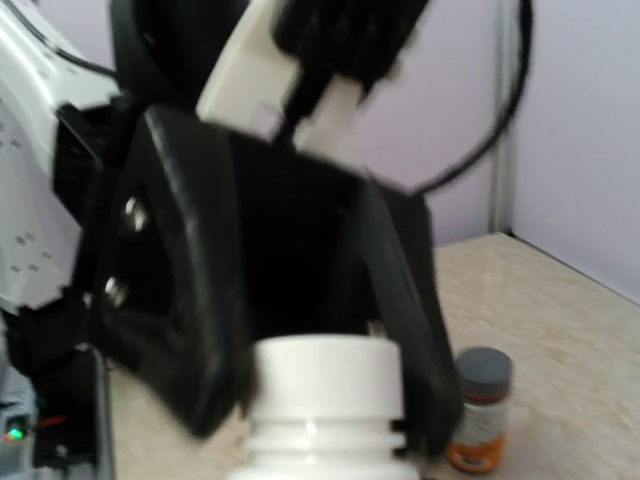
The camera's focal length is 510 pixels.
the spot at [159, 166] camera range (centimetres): 10
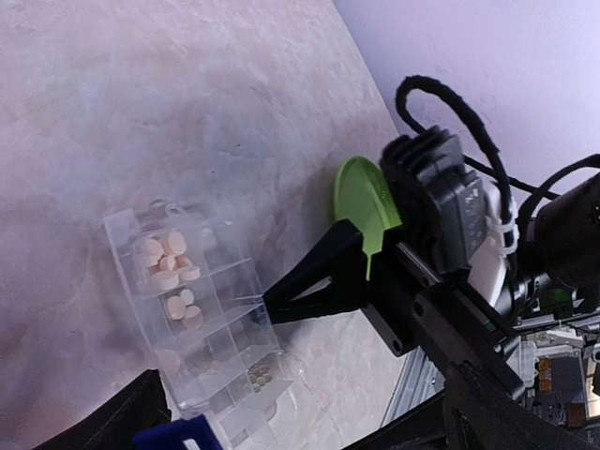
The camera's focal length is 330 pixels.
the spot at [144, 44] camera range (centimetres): 17
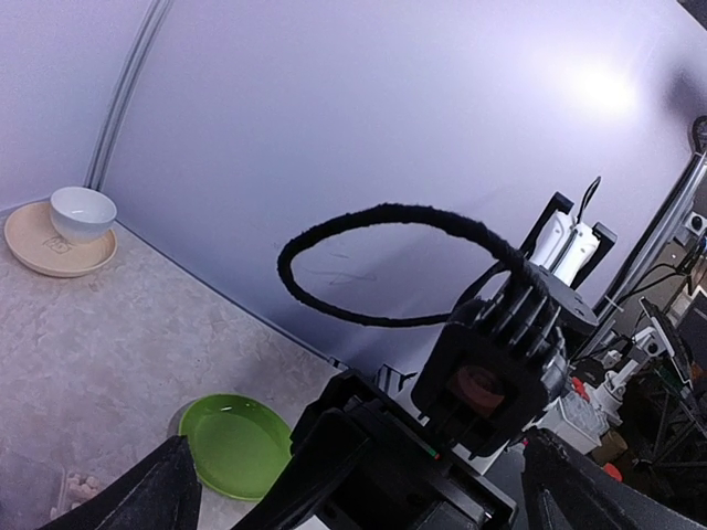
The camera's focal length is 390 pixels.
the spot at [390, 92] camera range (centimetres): 59
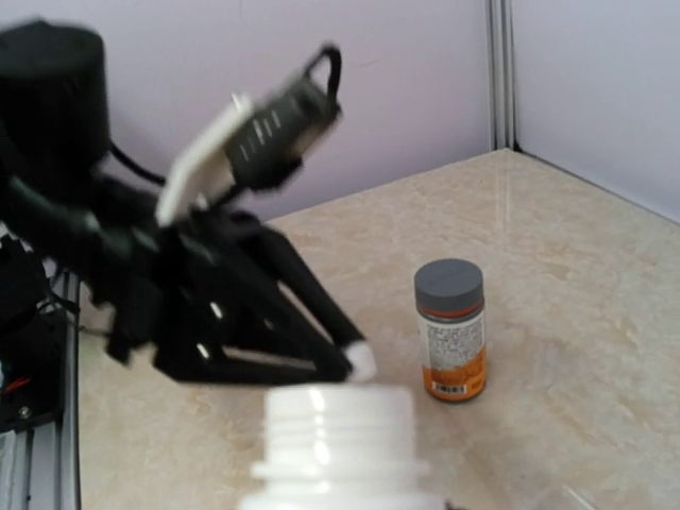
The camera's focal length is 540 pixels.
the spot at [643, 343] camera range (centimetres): 45
